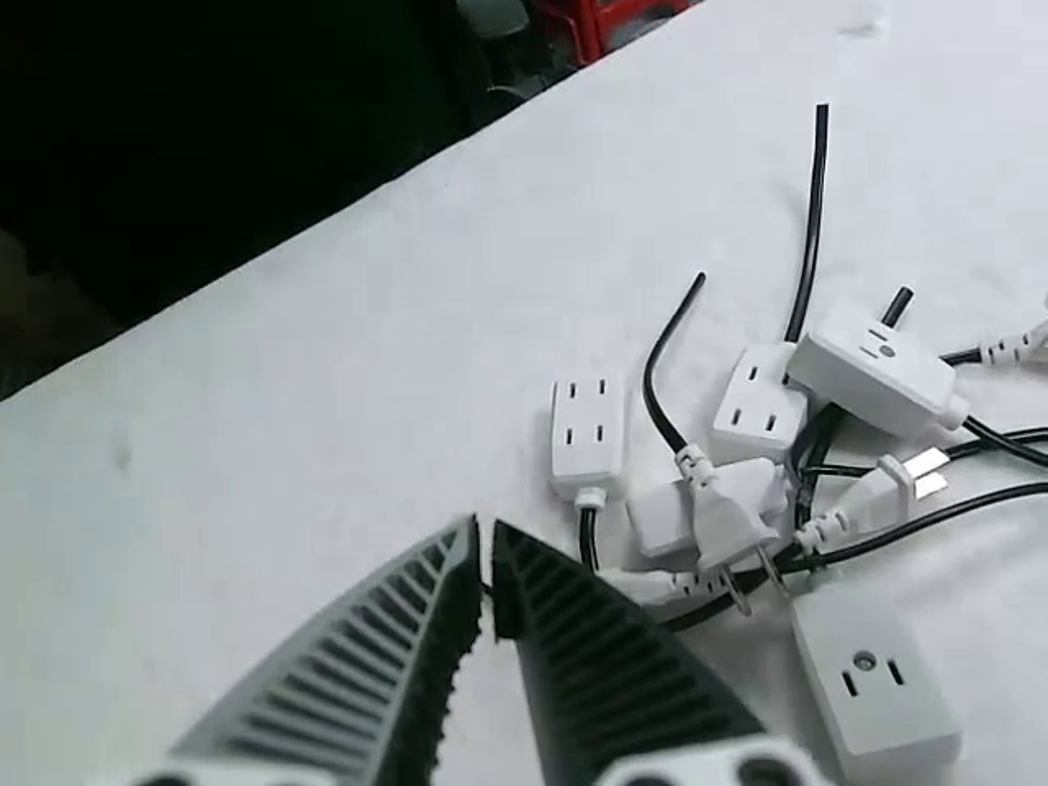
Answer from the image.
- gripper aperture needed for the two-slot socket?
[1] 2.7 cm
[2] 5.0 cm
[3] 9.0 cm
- 1
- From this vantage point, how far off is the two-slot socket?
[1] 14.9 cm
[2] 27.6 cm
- 2
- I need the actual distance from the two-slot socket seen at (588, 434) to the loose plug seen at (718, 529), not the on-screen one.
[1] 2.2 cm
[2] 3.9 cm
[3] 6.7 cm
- 3
